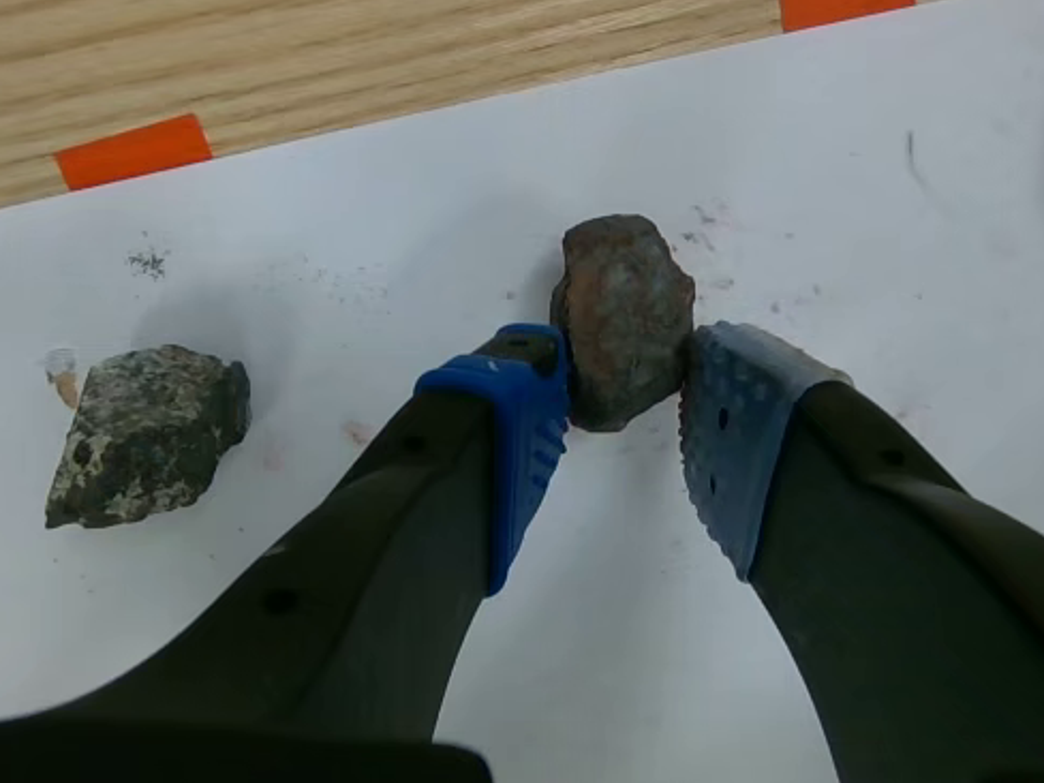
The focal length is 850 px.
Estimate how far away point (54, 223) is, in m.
0.11
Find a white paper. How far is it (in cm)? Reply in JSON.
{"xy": [953, 249], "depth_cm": 13.1}
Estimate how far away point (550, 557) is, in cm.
13.8
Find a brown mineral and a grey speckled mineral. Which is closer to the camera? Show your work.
Brown mineral: pixel (625, 319), depth ≈ 12.8 cm
Grey speckled mineral: pixel (146, 433), depth ≈ 10.2 cm
Compare the depths: 10.2 < 12.8
Closer to the camera: grey speckled mineral
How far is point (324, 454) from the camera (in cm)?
12.8
